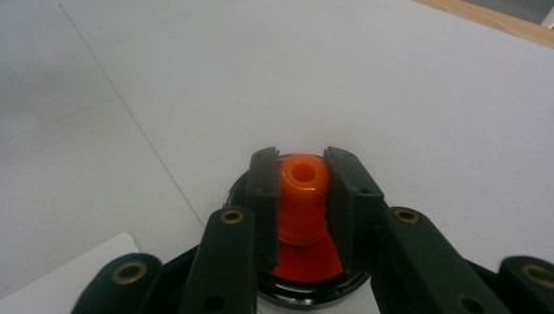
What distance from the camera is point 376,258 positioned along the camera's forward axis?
7.5cm

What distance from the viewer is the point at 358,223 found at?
0.076 meters

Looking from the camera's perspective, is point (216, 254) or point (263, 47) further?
point (263, 47)

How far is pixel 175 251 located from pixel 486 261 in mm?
130

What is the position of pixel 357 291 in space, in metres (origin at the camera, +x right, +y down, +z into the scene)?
(0.031, 0.051, 0.108)

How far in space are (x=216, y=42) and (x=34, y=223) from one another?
17.9 centimetres

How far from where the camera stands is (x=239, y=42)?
23.9 centimetres

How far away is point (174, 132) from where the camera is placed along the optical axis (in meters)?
0.168

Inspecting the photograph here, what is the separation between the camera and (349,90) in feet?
0.634

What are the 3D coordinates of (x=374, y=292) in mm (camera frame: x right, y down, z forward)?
(26, 36, 76)

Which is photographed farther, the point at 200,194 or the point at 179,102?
the point at 179,102

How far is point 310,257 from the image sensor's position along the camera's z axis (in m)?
0.092

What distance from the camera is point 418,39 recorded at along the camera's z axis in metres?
0.239

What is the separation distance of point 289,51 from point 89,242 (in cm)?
18.7

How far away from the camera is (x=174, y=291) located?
6.3cm

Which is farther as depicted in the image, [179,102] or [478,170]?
[179,102]

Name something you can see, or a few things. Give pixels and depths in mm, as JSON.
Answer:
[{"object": "orange stamp", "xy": [302, 196], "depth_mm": 92}]

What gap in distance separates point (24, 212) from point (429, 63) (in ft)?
0.882
